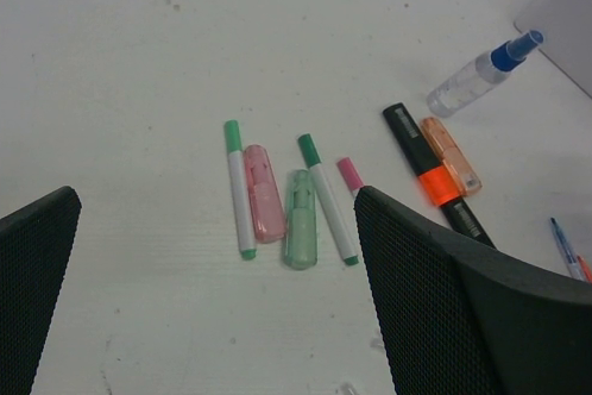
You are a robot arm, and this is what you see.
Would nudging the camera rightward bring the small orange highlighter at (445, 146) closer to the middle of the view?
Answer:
yes
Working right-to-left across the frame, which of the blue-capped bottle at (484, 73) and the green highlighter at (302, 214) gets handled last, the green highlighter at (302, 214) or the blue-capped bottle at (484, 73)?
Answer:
the green highlighter
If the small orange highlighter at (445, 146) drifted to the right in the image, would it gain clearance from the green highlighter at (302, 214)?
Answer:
yes
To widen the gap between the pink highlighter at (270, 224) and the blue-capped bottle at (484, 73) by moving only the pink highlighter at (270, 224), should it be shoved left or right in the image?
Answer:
left
